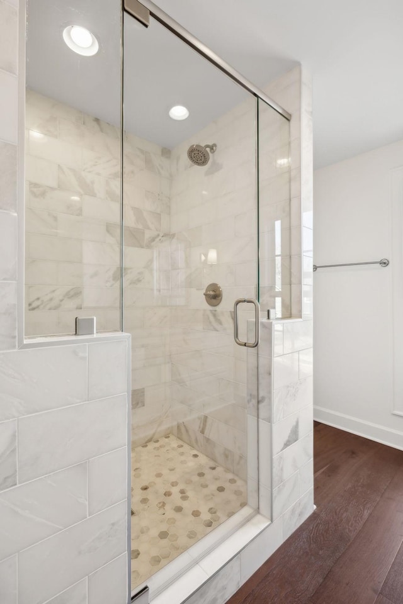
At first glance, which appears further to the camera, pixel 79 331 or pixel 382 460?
pixel 382 460

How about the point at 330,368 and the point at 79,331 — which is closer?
the point at 79,331

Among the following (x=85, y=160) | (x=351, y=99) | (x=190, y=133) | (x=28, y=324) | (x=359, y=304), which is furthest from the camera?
(x=359, y=304)

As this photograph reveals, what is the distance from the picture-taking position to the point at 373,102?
1747 millimetres

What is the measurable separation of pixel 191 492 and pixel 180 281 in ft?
3.24

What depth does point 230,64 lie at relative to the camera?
1.34 m

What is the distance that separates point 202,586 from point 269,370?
31.2 inches

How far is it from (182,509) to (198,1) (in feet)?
6.89

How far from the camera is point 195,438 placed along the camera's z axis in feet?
4.70

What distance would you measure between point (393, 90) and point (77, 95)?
5.87ft

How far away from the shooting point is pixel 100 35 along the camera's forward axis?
864 millimetres

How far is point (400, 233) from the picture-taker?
2125 mm

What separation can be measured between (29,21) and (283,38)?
45.1 inches

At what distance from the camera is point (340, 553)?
1259 millimetres

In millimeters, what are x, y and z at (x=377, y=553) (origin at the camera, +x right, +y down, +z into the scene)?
(780, 1115, 1264)

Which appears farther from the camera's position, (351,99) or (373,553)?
(351,99)

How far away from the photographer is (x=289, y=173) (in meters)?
1.51

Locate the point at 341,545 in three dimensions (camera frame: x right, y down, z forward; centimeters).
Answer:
(64, 111, 130)

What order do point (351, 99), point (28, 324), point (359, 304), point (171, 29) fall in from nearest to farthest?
point (28, 324), point (171, 29), point (351, 99), point (359, 304)

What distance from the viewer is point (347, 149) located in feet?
7.48

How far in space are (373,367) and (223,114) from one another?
2130 millimetres

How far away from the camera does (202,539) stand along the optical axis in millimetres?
1146

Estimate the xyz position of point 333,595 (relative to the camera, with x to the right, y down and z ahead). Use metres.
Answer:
(0.50, 1.12, 1.08)
